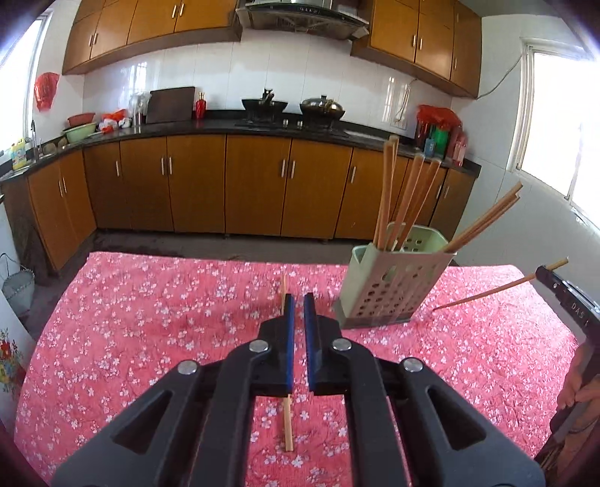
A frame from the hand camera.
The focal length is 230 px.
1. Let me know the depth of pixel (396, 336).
301 millimeters.
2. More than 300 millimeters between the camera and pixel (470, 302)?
Yes.
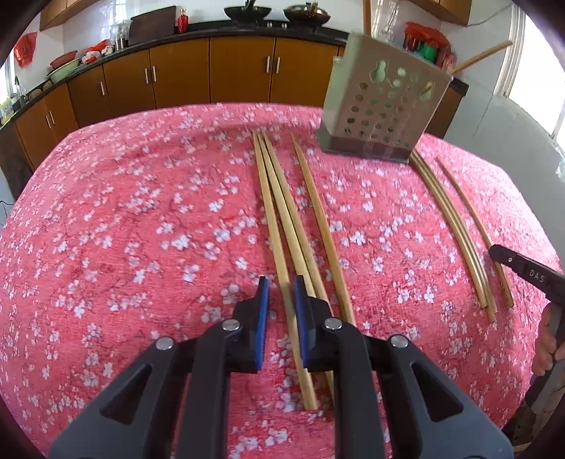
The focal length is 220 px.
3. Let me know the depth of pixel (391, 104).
181 millimeters.
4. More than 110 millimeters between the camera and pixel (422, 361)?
No.
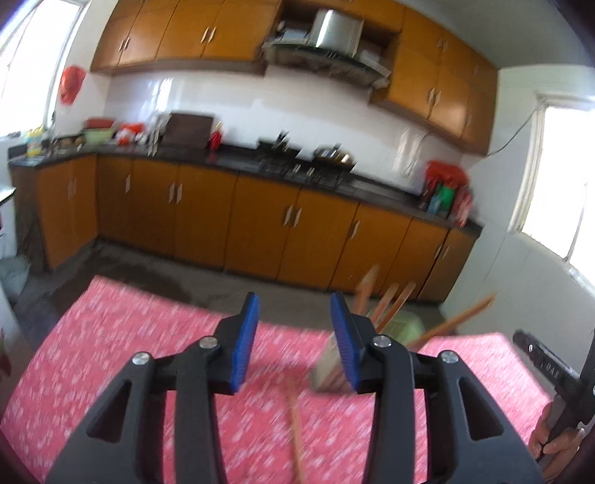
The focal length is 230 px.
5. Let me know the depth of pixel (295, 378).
334 millimeters.
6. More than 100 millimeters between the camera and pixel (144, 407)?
No.
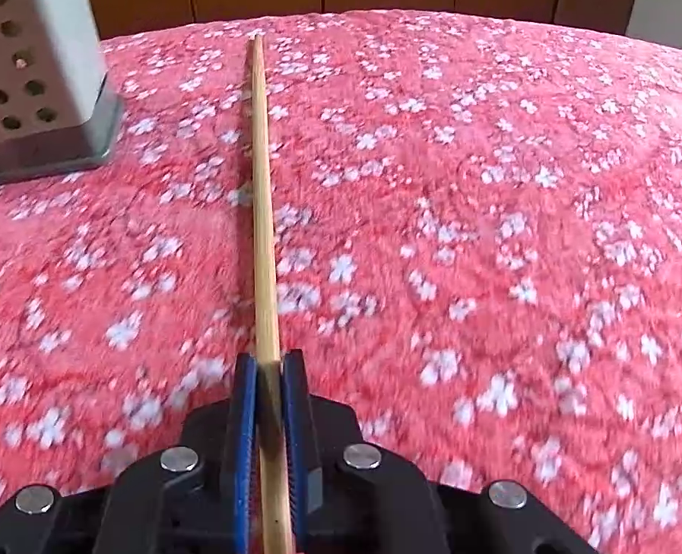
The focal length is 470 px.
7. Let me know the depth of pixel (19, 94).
144 millimeters.
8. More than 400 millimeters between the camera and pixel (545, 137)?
No.
